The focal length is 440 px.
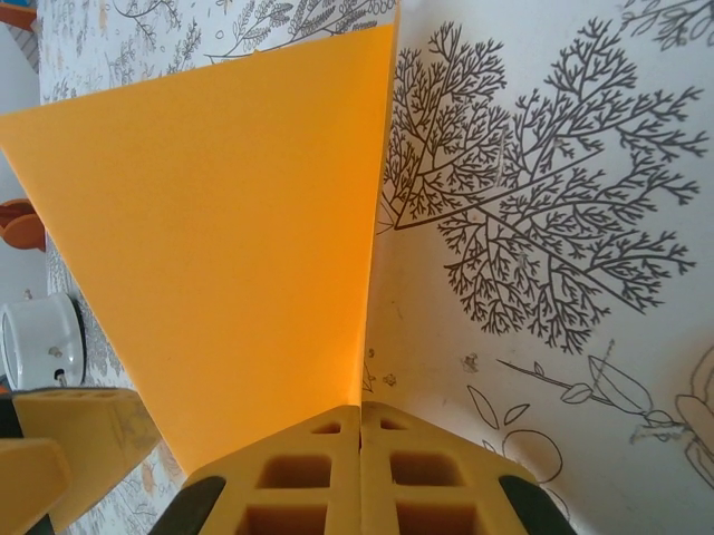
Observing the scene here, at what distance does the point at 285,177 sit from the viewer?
3.75 inches

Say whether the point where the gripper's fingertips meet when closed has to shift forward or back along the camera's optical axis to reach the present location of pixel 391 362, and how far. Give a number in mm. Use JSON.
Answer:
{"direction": "forward", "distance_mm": 23}

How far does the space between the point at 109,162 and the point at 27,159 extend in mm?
13

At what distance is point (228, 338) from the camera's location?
107mm

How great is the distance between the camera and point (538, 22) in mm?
83

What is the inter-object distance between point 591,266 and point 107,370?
1.128ft

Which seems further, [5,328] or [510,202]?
[5,328]

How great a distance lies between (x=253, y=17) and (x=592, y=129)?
0.419ft

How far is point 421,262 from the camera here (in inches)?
4.22

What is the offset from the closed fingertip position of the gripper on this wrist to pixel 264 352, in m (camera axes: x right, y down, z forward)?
(-0.024, -0.013, 0.016)

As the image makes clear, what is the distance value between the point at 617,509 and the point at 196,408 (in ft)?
0.32

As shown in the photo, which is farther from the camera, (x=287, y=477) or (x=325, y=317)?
(x=325, y=317)

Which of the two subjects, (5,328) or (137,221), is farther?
(5,328)

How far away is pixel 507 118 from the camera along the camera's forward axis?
0.293ft

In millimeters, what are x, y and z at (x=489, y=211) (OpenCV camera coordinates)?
(28, -12, 93)

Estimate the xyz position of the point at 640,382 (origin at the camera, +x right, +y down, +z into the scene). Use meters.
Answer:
(0.048, 0.020, 0.074)

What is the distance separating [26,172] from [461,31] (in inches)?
3.63

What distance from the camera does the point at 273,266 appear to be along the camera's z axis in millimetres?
102

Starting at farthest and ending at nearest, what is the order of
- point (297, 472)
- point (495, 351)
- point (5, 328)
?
point (5, 328)
point (495, 351)
point (297, 472)

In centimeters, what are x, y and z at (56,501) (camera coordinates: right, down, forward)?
(-8.2, 6.4, 11.9)

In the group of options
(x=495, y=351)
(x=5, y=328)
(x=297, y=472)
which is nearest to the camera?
(x=297, y=472)

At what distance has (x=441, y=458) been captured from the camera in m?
0.07

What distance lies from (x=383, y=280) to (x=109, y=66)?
26.9 centimetres

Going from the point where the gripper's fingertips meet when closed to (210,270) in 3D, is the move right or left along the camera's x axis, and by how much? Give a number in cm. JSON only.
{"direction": "left", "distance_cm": 3.4}

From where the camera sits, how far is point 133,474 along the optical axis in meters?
0.29

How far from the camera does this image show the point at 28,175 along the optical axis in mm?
82

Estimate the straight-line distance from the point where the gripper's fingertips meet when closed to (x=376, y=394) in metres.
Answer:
0.03
